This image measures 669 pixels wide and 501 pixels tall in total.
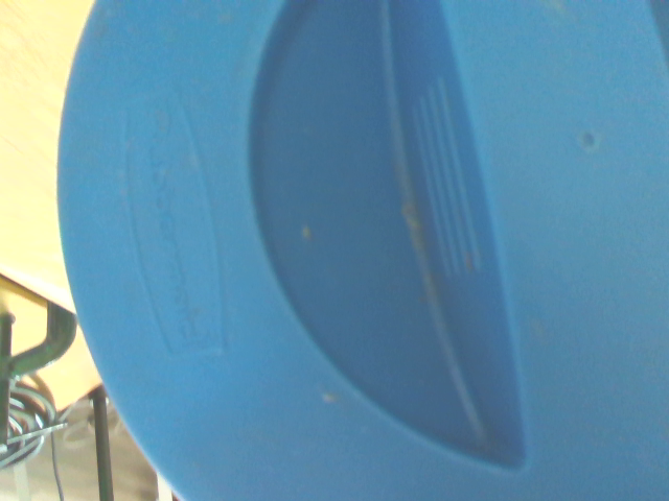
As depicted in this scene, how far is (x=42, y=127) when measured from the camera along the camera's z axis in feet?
1.20

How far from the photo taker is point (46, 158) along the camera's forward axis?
1.239ft
